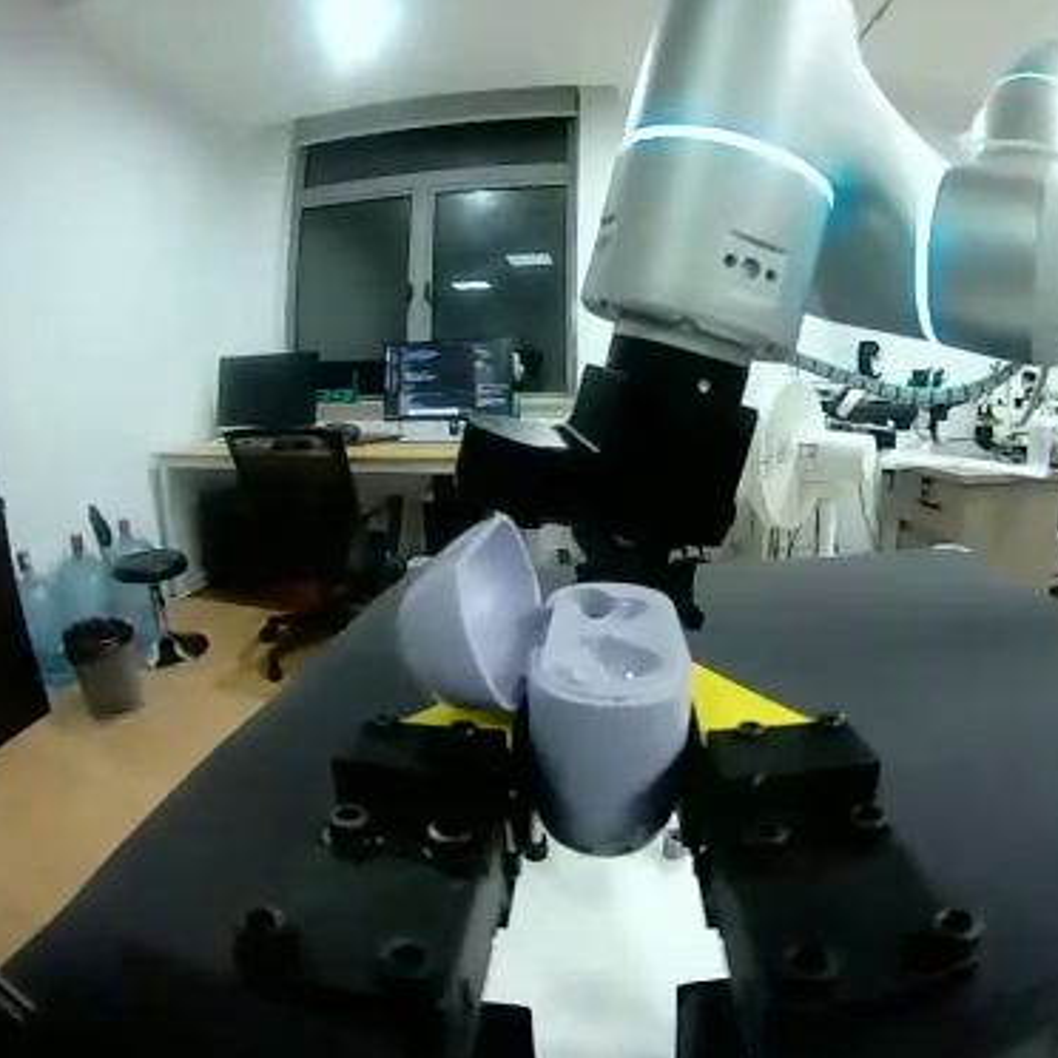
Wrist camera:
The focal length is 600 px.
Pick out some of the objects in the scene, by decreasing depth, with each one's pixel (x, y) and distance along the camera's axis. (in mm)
1. computer monitor: [345, 379], 3021 mm
2. computer monitor: [254, 391], 2416 mm
3. computer monitor: [445, 379], 2369 mm
4. black office chair: [297, 487], 1699 mm
5. blue water bottle: [132, 604], 1680 mm
6. black stool: [152, 567], 1667 mm
7. white fan: [794, 465], 1196 mm

